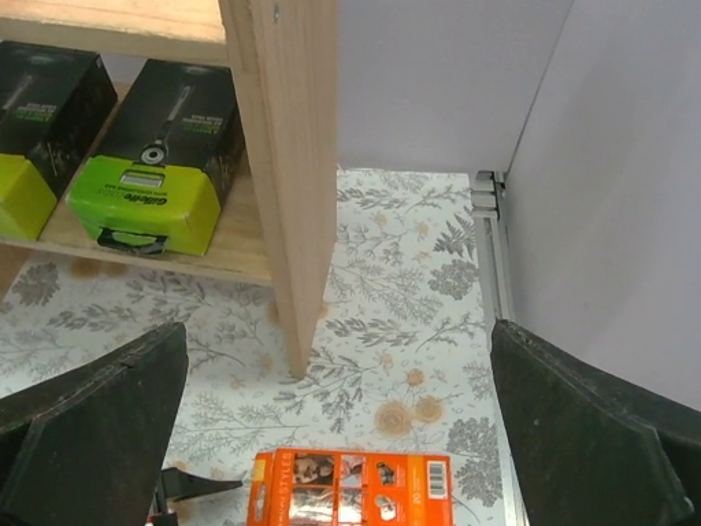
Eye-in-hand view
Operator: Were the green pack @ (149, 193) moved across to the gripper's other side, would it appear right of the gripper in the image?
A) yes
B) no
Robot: A
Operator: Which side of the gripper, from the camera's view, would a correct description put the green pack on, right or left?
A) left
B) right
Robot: A
